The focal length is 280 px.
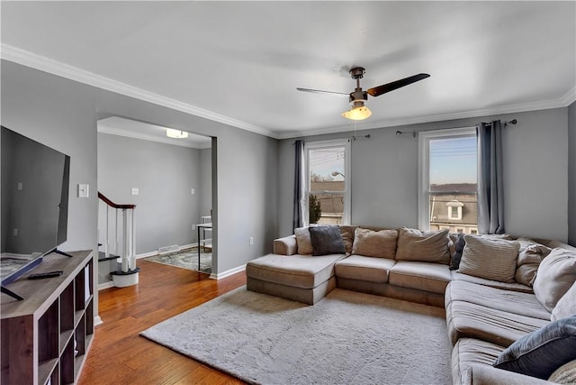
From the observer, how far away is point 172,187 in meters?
6.15

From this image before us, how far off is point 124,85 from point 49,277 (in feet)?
6.99

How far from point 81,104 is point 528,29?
3.76 meters

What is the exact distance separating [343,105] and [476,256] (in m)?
2.37

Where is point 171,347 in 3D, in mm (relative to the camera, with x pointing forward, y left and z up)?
(2354, 990, -1315)

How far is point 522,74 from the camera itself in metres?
2.67

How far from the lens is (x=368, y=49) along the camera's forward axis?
220 centimetres

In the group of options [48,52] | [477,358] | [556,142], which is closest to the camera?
[477,358]

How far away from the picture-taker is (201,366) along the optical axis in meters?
2.13

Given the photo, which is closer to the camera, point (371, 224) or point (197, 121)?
point (197, 121)

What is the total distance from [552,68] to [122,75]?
407cm

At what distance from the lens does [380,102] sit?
3.54 m

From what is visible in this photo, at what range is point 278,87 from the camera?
302 cm

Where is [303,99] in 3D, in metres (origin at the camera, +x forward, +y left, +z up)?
(3.42, -0.19, 1.14)

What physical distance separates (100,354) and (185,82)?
2612 mm

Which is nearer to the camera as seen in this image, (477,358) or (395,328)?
(477,358)

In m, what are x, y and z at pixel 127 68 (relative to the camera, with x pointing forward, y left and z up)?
(2.57, 1.49, 1.15)

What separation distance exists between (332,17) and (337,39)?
265mm

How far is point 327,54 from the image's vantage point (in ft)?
7.53

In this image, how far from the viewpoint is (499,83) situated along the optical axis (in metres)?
2.89

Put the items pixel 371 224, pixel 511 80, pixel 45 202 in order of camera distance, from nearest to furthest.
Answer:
pixel 45 202, pixel 511 80, pixel 371 224

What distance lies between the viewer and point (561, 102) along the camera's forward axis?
11.0 feet

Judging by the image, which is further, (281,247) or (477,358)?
(281,247)
